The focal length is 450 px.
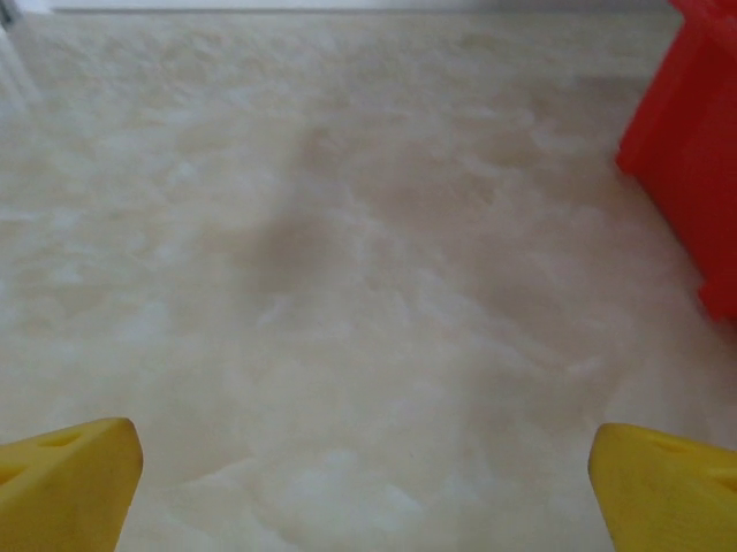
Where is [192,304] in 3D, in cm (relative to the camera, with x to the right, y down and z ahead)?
(-6.7, 1.0, 18.1)

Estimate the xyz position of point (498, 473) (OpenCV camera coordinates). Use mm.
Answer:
(43, 60, 141)

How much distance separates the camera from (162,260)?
19.6 centimetres

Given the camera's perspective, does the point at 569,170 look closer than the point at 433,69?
Yes

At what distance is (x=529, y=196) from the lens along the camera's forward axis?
227 millimetres

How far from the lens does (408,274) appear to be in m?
0.193

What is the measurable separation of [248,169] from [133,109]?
0.329ft

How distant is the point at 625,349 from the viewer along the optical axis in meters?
0.170

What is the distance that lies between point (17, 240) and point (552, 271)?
0.781 feet

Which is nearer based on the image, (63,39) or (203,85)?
(203,85)

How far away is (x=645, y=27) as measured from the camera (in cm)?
36.8

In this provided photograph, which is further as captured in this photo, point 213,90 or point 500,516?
point 213,90

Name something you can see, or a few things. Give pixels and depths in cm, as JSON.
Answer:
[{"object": "red containers", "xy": [697, 150], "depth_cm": 19.4}]

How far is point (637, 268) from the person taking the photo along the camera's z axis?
0.645ft

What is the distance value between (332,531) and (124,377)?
0.090 meters

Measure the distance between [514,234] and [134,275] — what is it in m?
0.169

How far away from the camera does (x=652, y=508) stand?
0.076 metres

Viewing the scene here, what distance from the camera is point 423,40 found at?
34.4cm
